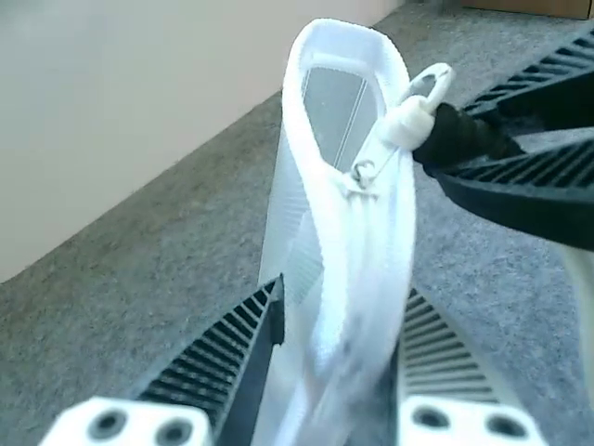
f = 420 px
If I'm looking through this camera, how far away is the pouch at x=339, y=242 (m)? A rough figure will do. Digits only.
0.10
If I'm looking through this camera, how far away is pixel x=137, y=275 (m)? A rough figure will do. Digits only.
0.43
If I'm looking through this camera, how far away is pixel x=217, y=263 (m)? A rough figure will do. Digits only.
0.40
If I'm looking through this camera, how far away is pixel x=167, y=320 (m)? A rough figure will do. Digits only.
0.37
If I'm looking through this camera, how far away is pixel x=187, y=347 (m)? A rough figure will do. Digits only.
0.10
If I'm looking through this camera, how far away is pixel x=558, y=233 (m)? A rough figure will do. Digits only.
0.09
